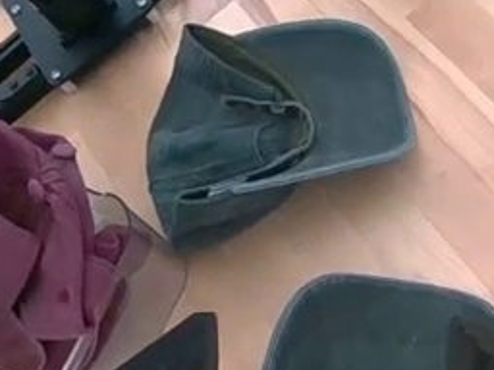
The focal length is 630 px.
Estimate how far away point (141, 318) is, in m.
0.489
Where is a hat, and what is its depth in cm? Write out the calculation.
Position in the image: (282, 114)
Endpoints: (146, 160), (386, 48)
Size in the image = √((386 - 146)² + (160 - 48)²) = 265 px
Real size ≈ 21.8 cm
Depth = focal length · real size / size in the image = 630 · 21.8 / 265 = 51.8 cm
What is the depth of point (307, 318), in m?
0.413
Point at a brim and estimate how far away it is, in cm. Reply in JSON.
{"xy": [363, 328], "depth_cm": 41.8}
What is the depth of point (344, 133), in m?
0.480
